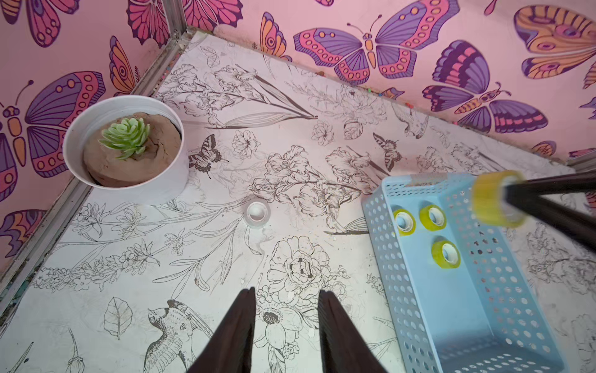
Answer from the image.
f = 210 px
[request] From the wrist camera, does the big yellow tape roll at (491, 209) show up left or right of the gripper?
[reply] right
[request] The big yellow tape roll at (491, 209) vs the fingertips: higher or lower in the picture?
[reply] higher
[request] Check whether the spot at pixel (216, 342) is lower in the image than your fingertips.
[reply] yes
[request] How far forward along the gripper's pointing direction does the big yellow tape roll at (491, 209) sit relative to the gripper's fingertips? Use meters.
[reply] 0.084
